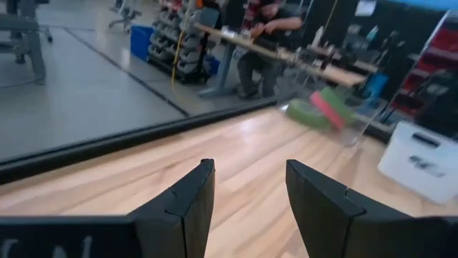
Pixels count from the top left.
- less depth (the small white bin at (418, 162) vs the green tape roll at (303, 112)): small white bin
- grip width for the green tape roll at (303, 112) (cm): 5.4
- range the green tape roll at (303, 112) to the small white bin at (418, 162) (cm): 27.2
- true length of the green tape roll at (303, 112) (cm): 11.9
